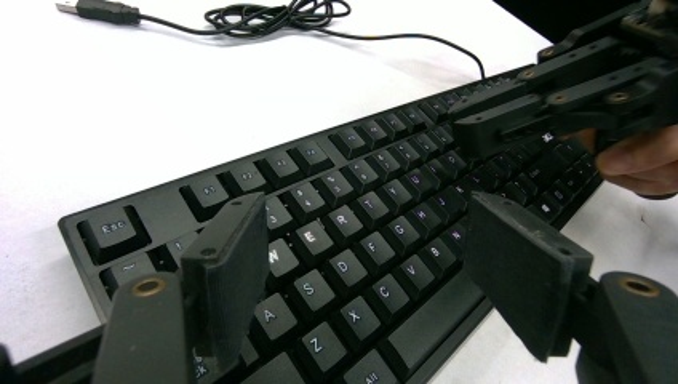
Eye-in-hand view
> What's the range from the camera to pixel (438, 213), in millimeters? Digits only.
190
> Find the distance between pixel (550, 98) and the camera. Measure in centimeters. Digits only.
17.1
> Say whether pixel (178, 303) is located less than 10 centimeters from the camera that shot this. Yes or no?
Yes
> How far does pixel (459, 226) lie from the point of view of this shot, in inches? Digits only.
7.3
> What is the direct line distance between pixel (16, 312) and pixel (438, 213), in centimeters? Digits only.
18.4
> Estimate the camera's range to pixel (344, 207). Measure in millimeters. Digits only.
168
